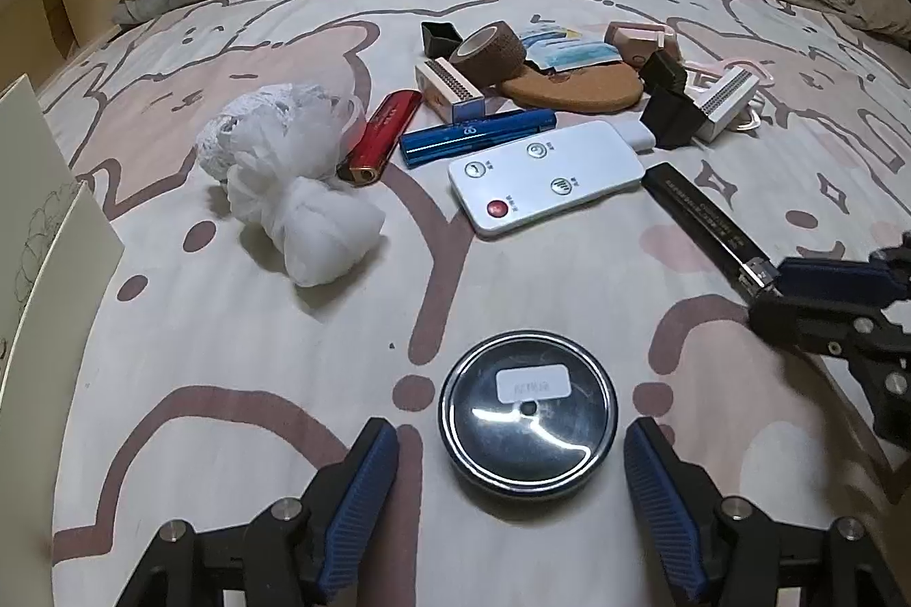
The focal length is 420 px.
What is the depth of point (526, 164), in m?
0.171
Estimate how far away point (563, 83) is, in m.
0.220
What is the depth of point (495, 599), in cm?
9.3
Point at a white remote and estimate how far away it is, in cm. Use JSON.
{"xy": [546, 177], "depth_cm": 17.0}
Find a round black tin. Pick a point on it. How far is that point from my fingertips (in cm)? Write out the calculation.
Where the fingertips would meet: at (507, 427), depth ≈ 13.1 cm
Round black tin: at (527, 420), depth ≈ 10.8 cm
Ahead = object depth - fingertip depth = 10.8 - 13.1 = -2.3 cm
Right of the fingertips ≈ 0.5 cm
Down from the fingertips ≈ -0.8 cm
Total distance = sqrt(ahead^2 + right^2 + down^2) = sqrt((-2.3)^2 + 0.5^2 + (-0.8)^2) = 2.5 cm
